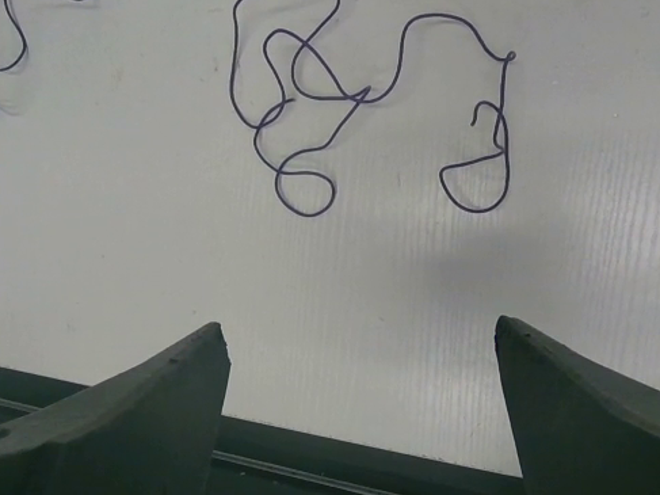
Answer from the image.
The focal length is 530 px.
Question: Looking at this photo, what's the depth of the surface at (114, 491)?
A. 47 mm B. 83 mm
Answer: B

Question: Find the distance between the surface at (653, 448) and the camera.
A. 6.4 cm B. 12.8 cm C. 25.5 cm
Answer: A

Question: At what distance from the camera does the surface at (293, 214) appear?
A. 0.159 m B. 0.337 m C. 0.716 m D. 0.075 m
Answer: B

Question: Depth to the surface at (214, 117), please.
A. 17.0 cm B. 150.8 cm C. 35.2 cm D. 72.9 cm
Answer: C

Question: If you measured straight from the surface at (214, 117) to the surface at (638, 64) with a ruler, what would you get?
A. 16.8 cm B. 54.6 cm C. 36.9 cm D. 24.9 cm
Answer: D

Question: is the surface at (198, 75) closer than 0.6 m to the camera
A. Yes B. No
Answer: A

